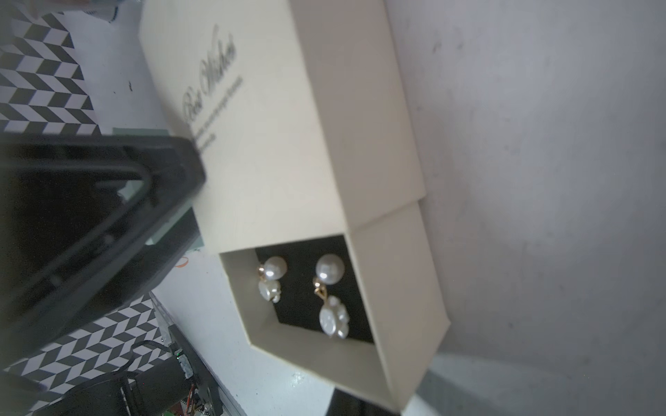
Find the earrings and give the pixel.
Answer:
(330, 267)

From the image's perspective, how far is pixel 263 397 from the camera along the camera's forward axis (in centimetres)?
18.6

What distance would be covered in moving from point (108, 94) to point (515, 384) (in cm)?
44.6

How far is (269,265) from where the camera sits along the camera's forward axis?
10.2cm

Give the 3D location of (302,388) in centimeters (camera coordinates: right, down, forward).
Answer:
(-2.0, 9.9, 14.0)

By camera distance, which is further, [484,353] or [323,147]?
[484,353]

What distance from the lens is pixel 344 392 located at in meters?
0.067

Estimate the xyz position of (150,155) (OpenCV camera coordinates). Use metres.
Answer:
(-0.062, -0.017, 0.077)

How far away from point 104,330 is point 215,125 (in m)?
0.739

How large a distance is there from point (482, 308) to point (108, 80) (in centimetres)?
41.3

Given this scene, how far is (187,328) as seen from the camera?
0.307 m

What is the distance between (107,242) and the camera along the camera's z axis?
0.243 feet

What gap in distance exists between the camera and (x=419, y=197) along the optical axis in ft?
0.200

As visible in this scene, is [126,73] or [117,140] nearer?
[117,140]

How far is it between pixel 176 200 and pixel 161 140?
19 mm

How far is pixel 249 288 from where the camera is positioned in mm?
111

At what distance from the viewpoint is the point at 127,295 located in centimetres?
8.9
